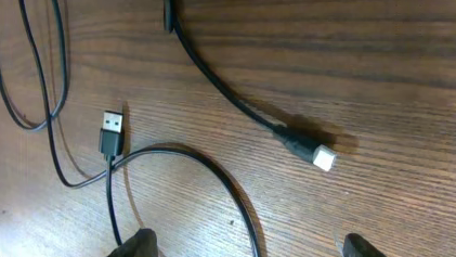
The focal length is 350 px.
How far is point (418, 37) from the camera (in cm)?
11.5
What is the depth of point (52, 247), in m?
0.365
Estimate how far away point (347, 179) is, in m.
0.140
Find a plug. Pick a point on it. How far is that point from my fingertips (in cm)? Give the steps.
Where the fingertips would meet: at (251, 249), depth ≈ 9.5 cm
Plug: at (300, 143), depth ≈ 14.3 cm
Forward = object depth − fingertip depth = 14.3 − 9.5 = 4.8 cm
Right of the fingertips ≈ 2.0 cm
Down from the fingertips ≈ -2.5 cm
Distance = √(forward² + right² + down²) = √(4.8² + 2.0² + (-2.5)²) = 5.8 cm
